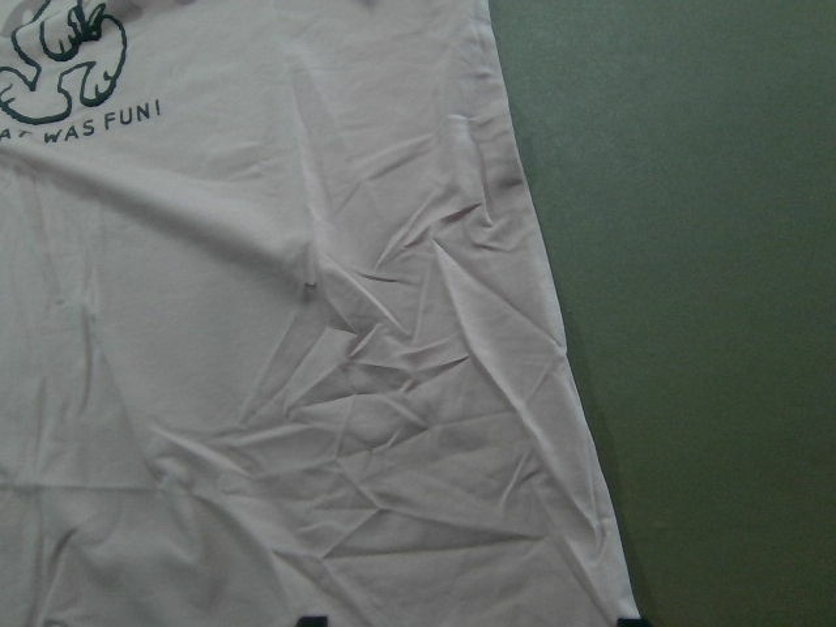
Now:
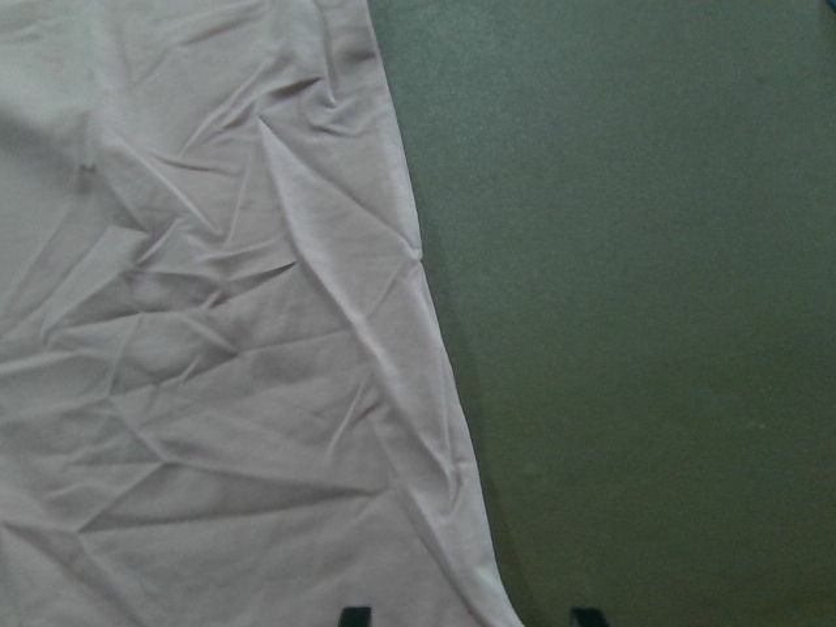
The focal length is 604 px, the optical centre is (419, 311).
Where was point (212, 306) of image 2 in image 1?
[406, 390]
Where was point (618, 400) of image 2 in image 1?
[731, 471]
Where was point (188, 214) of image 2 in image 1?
[385, 320]
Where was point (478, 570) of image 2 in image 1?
[620, 601]
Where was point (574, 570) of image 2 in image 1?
[695, 604]
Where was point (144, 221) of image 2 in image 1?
[353, 325]
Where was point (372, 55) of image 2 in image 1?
[520, 182]
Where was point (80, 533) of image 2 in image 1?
[324, 559]
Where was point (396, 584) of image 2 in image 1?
[556, 608]
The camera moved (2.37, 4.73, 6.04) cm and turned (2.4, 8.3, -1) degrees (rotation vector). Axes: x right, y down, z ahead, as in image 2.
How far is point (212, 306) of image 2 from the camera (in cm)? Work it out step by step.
Match in image 1: (406, 390)
Lens distortion: small
Corrected for the turn = (406, 390) rotated by (-2.4, -8.3, 1) degrees = (316, 416)
Disparity in y = 416 - 306 = 110 px
Pixels from centre = 416 - 311 = 105 px
Depth = (focal length · move down - pixels from centre · move ahead) / disparity = (604 · 4.73 - 105 · 6.04) / 110 = (2856.92 - 634.2) / 110 = 2222.72 / 110 = 20.2 cm
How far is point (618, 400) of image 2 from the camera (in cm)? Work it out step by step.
Match in image 1: (731, 471)
Lens distortion: small
Corrected for the turn = (731, 471) rotated by (-2.4, -8.3, 1) degrees = (627, 492)
Disparity in y = 492 - 400 = 92 px
Pixels from centre = 492 - 311 = 181 px
Depth = (focal length · move down - pixels from centre · move ahead) / disparity = (604 · 4.73 - 181 · 6.04) / 92 = (2856.92 - 1093.24) / 92 = 1763.68 / 92 = 19.2 cm
